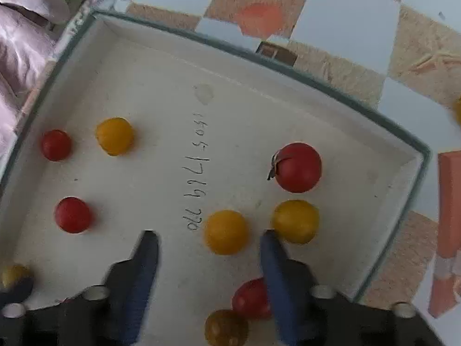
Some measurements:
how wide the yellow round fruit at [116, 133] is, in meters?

0.022 m

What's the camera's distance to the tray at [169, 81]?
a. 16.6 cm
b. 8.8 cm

a.

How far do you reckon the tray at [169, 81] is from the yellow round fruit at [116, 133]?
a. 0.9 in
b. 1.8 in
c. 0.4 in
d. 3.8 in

b.

